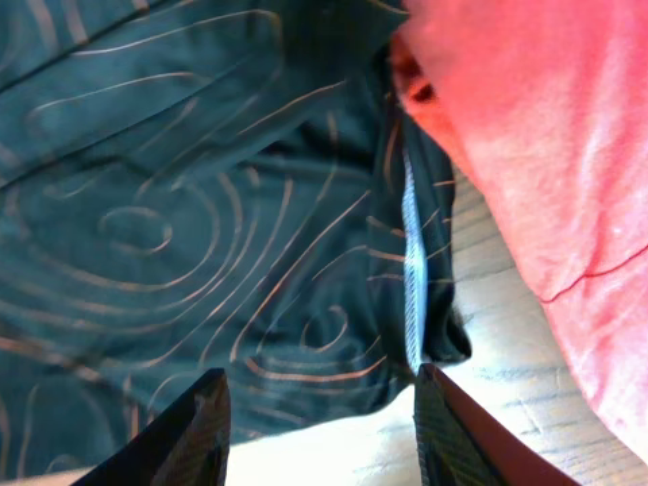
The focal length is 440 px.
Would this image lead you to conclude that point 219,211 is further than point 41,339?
No

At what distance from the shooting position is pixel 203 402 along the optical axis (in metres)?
0.08

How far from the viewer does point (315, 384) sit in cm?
21.4

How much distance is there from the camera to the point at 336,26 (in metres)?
0.15

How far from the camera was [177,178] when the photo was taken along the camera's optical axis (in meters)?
0.18

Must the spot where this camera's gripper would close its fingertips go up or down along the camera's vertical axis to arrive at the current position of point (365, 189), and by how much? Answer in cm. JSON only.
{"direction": "up", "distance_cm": 5.6}

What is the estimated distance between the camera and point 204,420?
0.253 feet

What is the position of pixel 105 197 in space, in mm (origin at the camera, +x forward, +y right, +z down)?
(183, -92, -19)

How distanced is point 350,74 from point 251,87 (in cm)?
3.7

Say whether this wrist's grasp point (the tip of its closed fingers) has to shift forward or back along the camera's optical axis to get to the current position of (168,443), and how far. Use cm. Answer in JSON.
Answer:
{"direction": "back", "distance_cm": 3.1}

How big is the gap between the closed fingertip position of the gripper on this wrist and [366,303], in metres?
0.10

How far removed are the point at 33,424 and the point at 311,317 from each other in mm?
166

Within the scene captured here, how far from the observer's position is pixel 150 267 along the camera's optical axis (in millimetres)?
195

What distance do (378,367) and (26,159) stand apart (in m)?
0.18

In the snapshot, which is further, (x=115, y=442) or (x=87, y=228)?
(x=115, y=442)

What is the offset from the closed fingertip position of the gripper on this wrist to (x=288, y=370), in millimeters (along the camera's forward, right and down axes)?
(117, -16, 27)

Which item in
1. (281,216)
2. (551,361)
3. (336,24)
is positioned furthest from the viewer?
(551,361)

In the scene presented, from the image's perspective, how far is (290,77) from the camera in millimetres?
162

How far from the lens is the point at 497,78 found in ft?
0.49

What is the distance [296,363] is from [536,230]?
0.12m

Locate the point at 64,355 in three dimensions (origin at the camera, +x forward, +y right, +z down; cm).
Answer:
(21.4, -12.9, 5.6)

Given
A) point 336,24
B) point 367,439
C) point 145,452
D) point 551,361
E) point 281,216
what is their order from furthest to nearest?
point 367,439
point 551,361
point 281,216
point 336,24
point 145,452

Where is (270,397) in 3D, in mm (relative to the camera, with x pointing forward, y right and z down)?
(218, -27, 77)

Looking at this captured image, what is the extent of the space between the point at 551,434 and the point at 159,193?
0.22m

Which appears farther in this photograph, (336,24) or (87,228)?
(87,228)

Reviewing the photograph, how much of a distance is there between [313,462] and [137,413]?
9.6cm

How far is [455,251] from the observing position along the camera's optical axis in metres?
0.19
